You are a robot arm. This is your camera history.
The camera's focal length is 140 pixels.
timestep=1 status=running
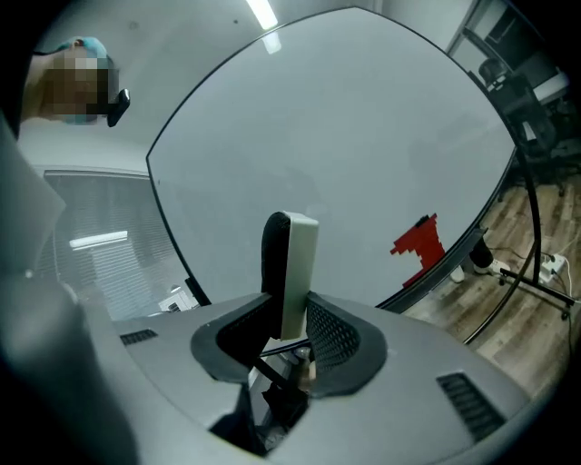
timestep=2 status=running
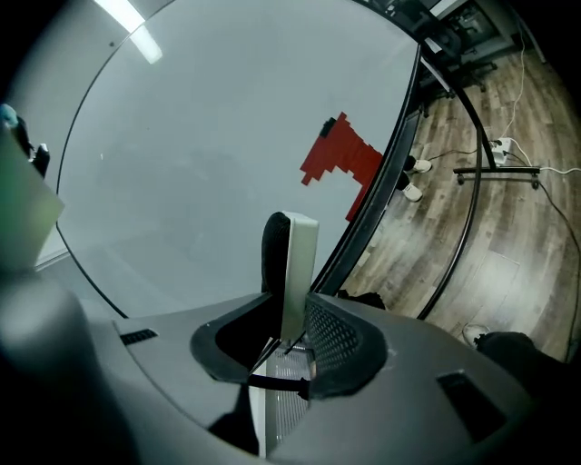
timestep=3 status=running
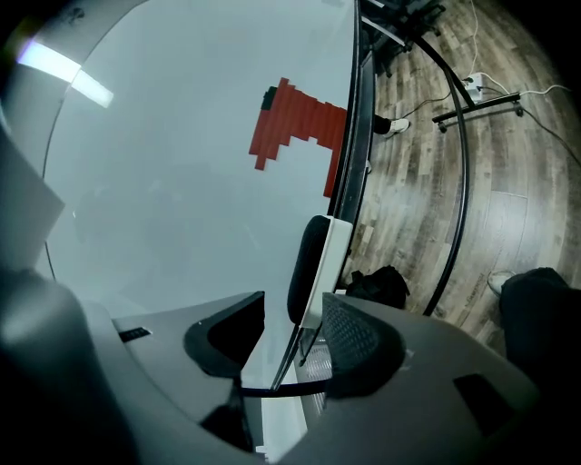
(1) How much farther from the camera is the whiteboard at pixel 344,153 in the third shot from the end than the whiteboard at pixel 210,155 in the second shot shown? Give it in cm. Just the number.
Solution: 7.1
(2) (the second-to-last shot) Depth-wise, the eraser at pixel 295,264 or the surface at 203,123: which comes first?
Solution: eraser at pixel 295,264
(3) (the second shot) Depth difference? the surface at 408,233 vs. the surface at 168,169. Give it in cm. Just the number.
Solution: 65.1
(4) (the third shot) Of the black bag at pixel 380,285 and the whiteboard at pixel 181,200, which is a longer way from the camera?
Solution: black bag
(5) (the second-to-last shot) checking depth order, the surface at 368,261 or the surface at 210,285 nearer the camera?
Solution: surface at 210,285
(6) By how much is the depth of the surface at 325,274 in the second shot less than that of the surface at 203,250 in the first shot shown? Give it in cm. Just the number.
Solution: 12.5
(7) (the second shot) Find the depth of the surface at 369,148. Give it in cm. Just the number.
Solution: 15.8
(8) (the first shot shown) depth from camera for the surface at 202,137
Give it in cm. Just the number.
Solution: 28.3
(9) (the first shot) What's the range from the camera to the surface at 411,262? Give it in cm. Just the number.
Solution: 20.1
